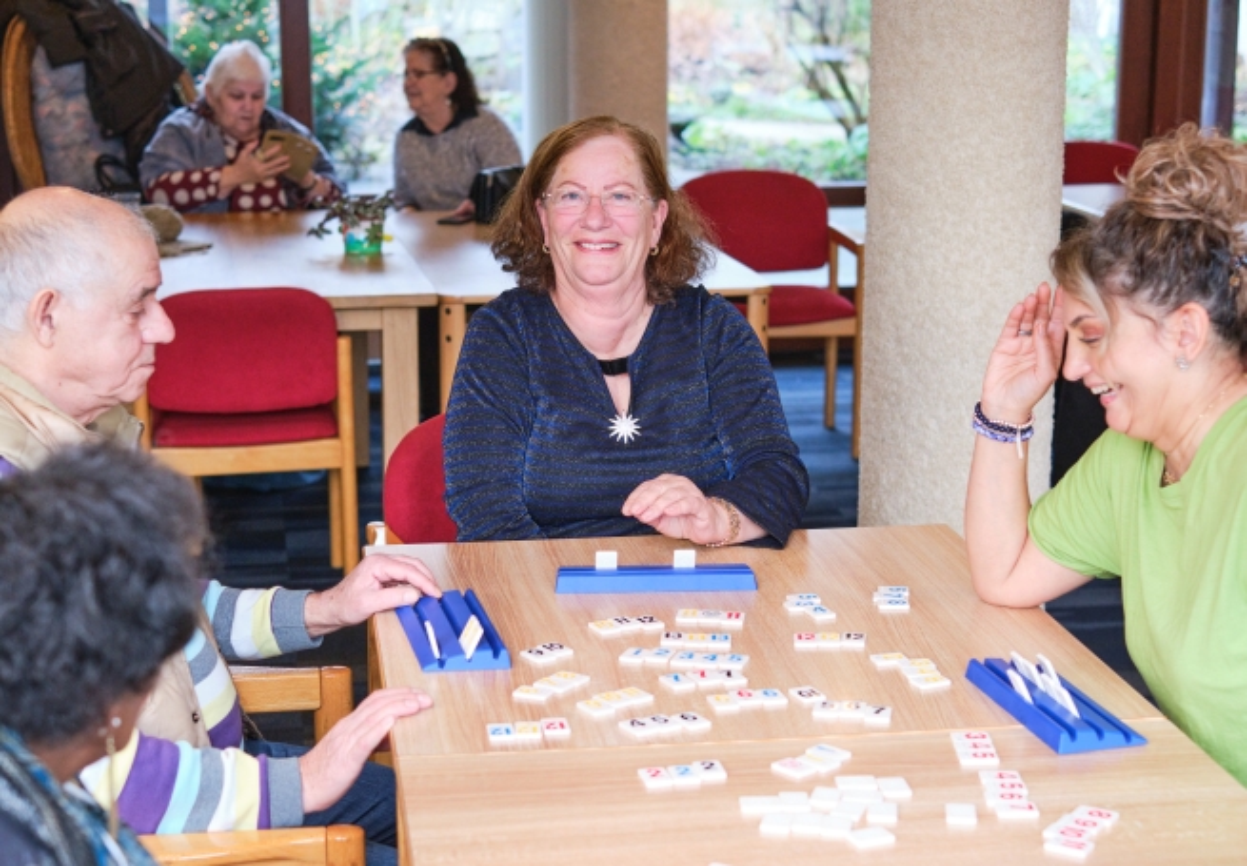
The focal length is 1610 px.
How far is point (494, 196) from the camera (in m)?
6.32
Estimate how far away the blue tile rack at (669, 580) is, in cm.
245.7
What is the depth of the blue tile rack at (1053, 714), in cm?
190.3
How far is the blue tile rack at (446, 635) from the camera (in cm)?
221.4
